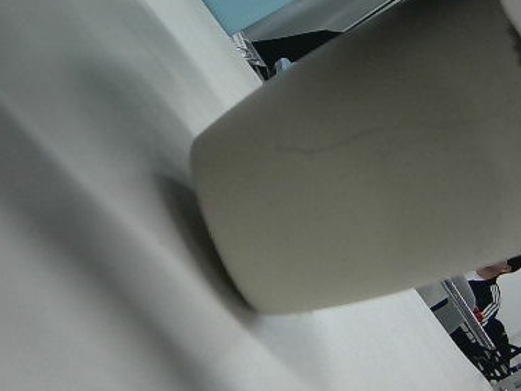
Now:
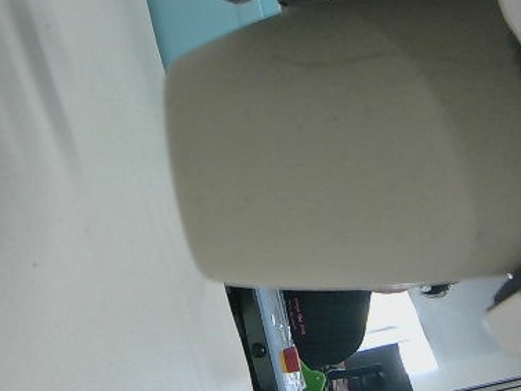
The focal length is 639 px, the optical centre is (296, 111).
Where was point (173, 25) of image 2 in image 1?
out of view
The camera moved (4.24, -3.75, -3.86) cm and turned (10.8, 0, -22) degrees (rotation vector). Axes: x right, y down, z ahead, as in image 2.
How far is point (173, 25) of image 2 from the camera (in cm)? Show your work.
Match in image 1: out of view, so can't triangulate
Depth by eye ≈ 51.2 cm
